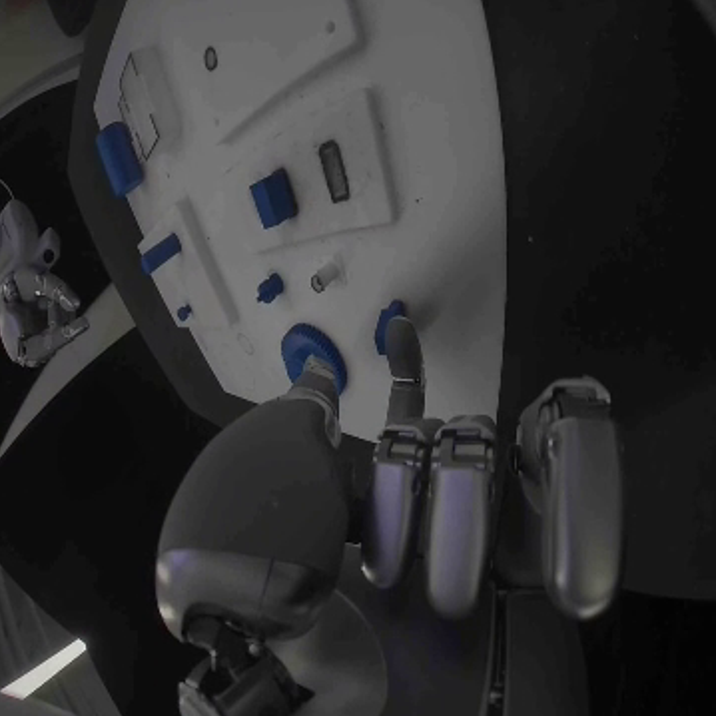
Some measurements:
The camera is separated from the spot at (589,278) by 97 mm.
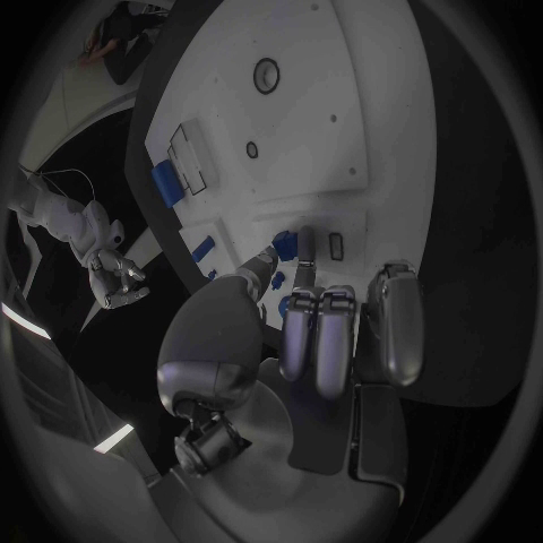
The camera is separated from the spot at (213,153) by 146 mm.
